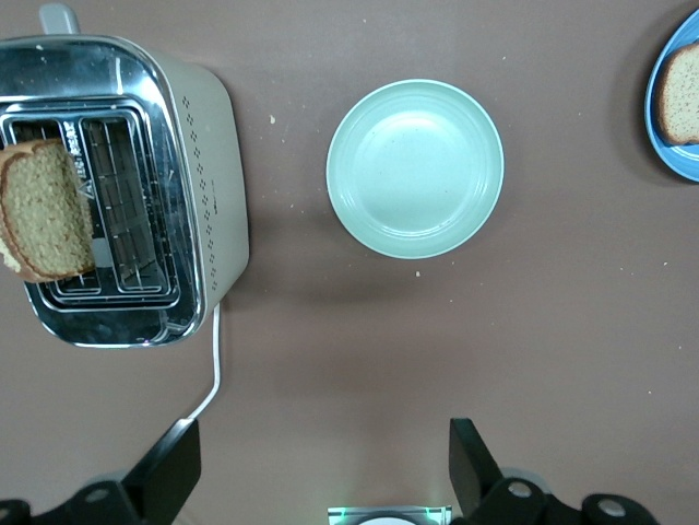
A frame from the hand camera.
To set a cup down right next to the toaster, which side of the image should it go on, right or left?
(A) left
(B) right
A
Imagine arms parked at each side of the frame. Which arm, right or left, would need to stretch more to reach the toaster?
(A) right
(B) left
A
